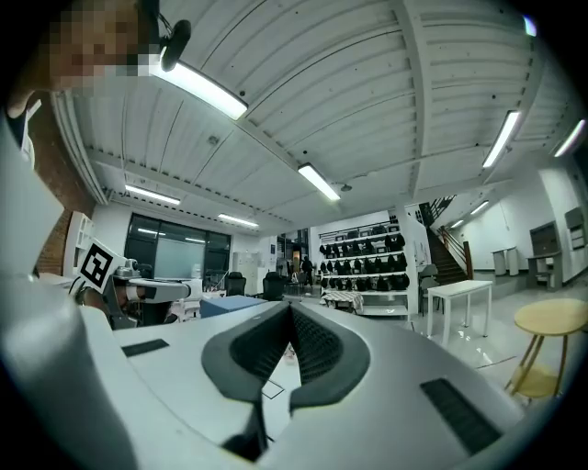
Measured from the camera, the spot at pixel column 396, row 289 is 2442 mm away.
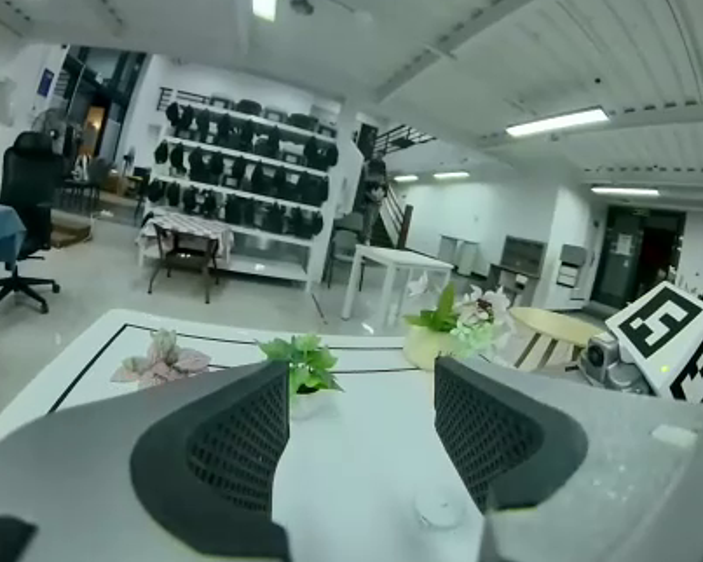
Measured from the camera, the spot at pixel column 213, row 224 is 2543 mm away.
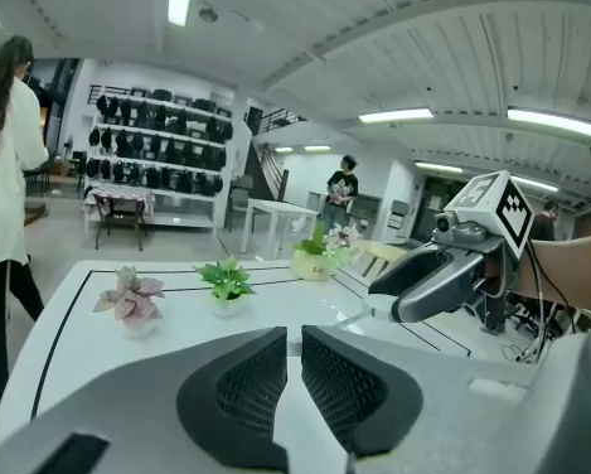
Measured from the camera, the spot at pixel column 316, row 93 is 3130 mm away.
